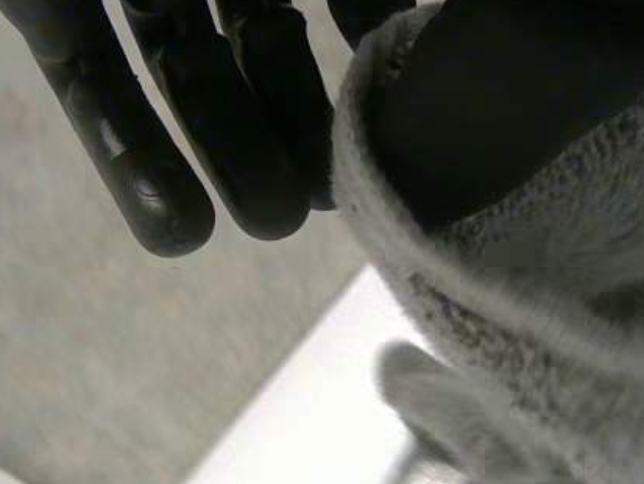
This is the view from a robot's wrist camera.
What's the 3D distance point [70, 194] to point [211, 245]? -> Best guess: 0.16 metres.
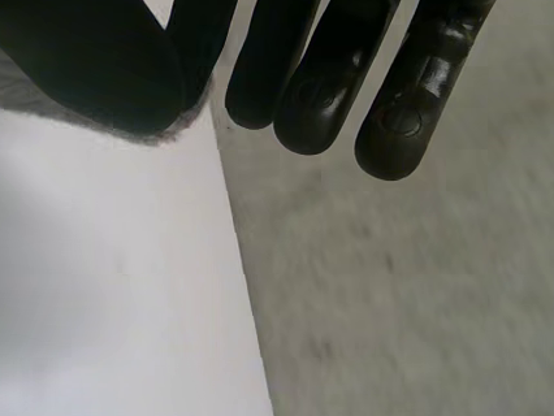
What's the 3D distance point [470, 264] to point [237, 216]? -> Best guess: 0.27 metres.
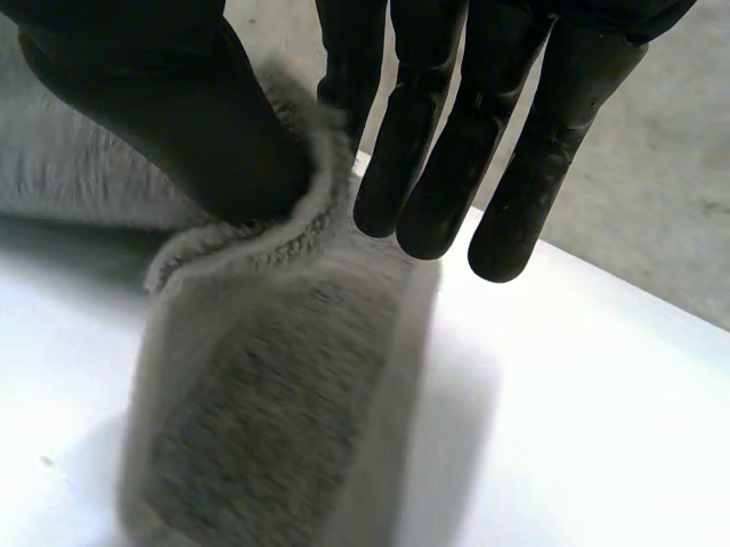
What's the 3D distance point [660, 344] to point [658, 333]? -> Best guess: 0.02 metres.
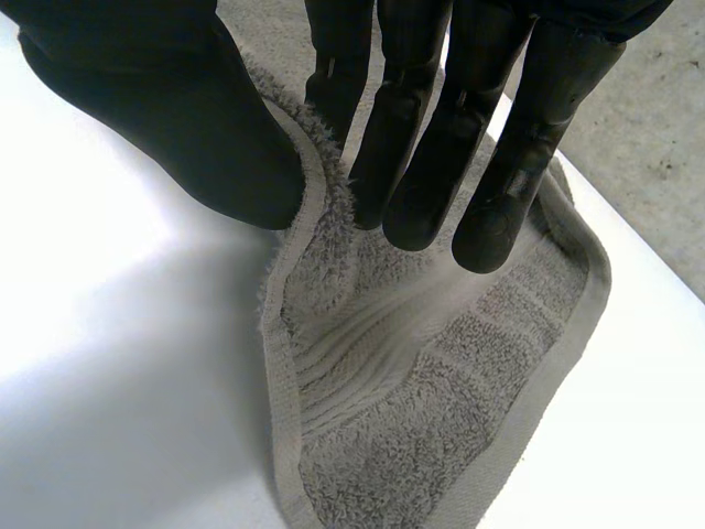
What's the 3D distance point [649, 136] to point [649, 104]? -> Best guess: 0.04 metres.
